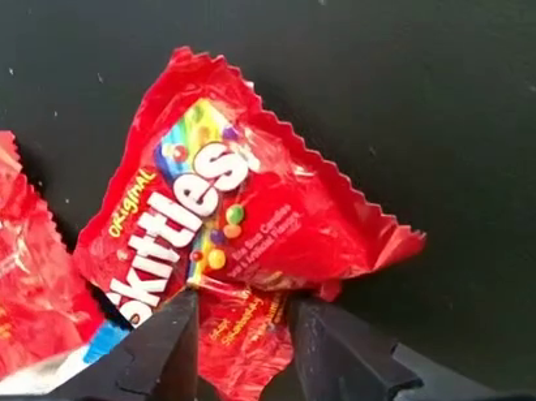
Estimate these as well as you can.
- By how much, and which way, is the red candy at (13, 313) off to the side of the gripper (centimetres)?
- Left by 7.7 centimetres.
- vertical offset, wrist-cam image, gripper line to the red candy at (13, 313)
Give it in centimetres.
- Down by 1.8 centimetres.
